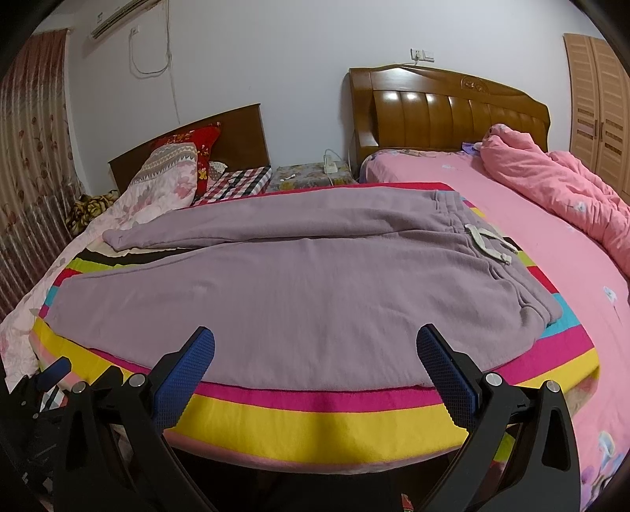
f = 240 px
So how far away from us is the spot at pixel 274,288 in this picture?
0.312 meters

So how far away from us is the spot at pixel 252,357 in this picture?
0.229 meters

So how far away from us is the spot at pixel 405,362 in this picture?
0.202 meters

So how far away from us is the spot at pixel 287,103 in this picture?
1.372 meters

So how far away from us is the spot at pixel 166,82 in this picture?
1.190 meters

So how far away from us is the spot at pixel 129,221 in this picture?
0.967 meters

